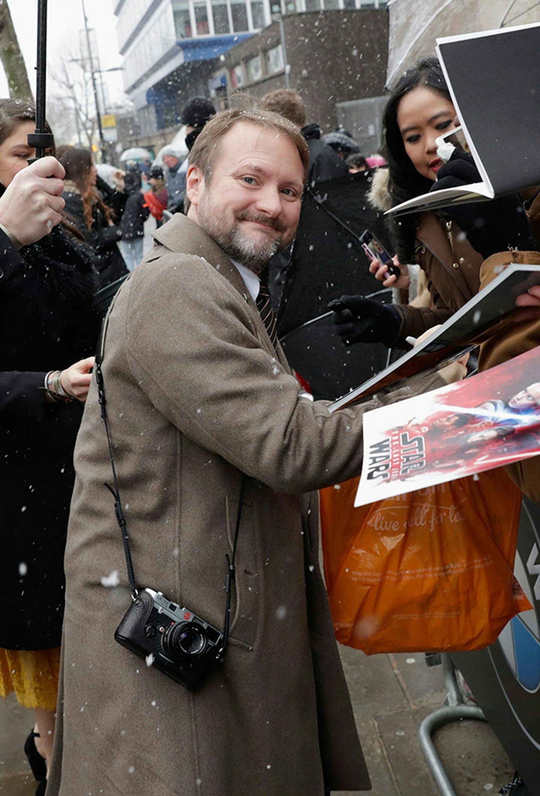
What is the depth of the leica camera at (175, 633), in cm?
164.6
